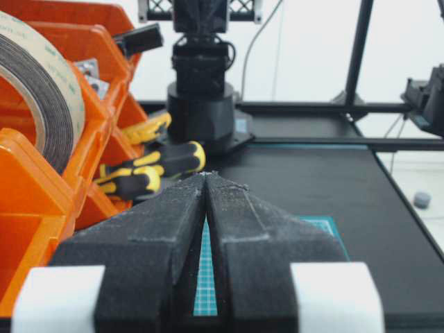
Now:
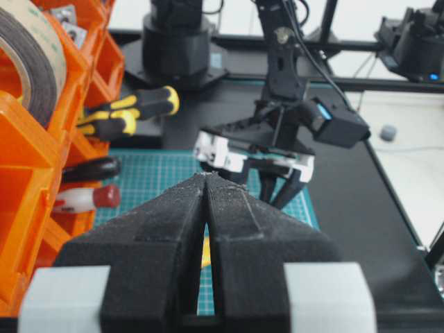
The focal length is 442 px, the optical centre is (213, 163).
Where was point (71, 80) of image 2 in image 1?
[90, 127]
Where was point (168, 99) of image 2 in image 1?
[194, 154]
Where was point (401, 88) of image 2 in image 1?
[435, 147]
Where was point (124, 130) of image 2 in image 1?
[147, 187]
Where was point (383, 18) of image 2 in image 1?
[409, 79]
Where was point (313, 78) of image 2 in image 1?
[341, 139]
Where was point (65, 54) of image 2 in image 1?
[84, 99]
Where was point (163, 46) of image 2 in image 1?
[187, 111]
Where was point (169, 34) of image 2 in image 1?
[193, 99]
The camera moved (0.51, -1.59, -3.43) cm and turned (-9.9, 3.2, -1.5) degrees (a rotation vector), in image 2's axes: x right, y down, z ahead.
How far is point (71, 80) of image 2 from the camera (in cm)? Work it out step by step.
Match in image 1: (90, 127)
Lens distortion: small
Without the rotation = (90, 127) rotated by (9.9, -3.2, 1.5) degrees = (61, 43)
Shift in y = 43 - 80 = -37 px
Pixels from centre = 43 - 163 = -120 px
Depth = (focal length × move down - pixels from centre × move ahead) / shift = (442 × (-1.59) - (-120) × (-3.43)) / (-37) = (-702.78 - 411.6) / (-37) = -1114.38 / (-37) = 30.1 cm
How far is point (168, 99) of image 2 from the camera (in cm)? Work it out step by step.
Match in image 1: (194, 154)
Lens distortion: small
Without the rotation = (194, 154) rotated by (9.9, -3.2, 1.5) degrees = (170, 76)
Shift in y = 76 - 99 = -23 px
Pixels from centre = 76 - 163 = -87 px
Depth = (focal length × move down - pixels from centre × move ahead) / shift = (442 × (-1.59) - (-87) × (-3.43)) / (-23) = (-702.78 - 298.41) / (-23) = -1001.19 / (-23) = 43.5 cm
